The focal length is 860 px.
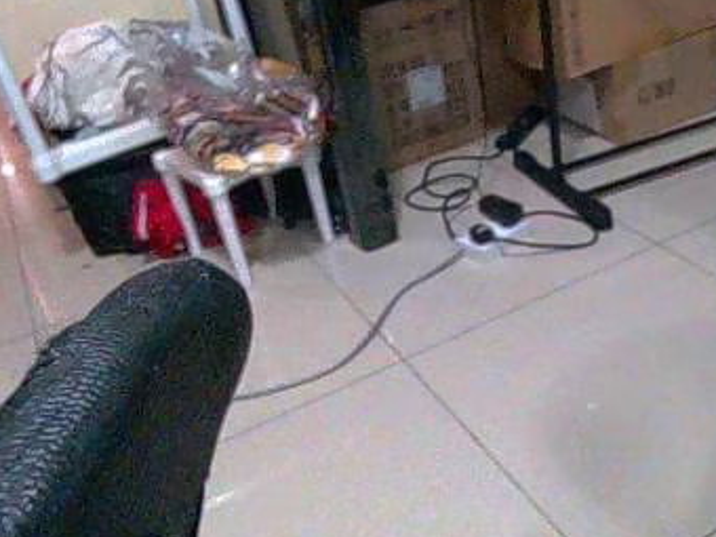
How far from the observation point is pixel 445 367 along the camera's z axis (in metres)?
1.413

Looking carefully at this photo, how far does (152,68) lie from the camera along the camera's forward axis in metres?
1.679

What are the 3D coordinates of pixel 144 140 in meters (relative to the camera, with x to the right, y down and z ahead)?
(-0.442, -0.271, 1.859)

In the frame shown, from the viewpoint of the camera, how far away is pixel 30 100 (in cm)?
186.4

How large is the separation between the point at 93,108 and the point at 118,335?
6.202 feet

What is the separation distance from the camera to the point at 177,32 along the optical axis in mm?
1730

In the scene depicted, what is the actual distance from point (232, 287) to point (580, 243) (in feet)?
5.252

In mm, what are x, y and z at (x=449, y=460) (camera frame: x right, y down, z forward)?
(135, 276, 1241)

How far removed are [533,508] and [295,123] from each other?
2.726 feet

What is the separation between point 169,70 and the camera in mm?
1613

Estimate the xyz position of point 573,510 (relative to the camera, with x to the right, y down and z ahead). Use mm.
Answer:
(286, 319, 1119)

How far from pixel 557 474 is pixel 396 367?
0.357 metres

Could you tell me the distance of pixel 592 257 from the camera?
5.214 feet

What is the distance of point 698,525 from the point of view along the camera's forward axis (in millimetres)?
1057

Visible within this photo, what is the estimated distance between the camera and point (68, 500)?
0.068 meters

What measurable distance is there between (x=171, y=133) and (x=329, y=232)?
0.376 meters

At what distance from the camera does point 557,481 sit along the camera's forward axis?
1.164 meters

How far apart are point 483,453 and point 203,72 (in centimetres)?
81.3
